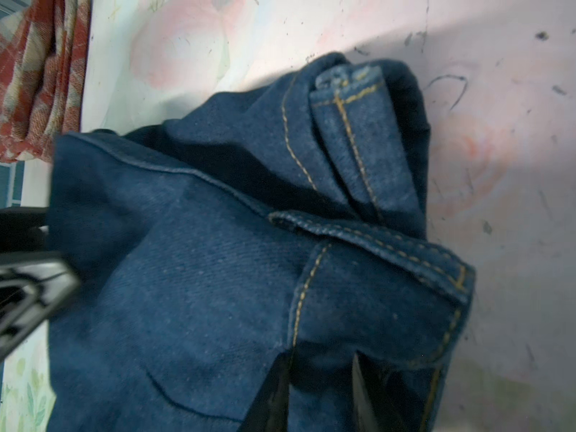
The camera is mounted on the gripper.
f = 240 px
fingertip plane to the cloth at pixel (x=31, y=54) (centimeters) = 27.7
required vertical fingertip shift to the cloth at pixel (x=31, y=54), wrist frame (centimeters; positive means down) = -12.6
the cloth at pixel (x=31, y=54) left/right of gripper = left
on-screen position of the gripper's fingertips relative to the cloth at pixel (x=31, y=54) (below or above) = below
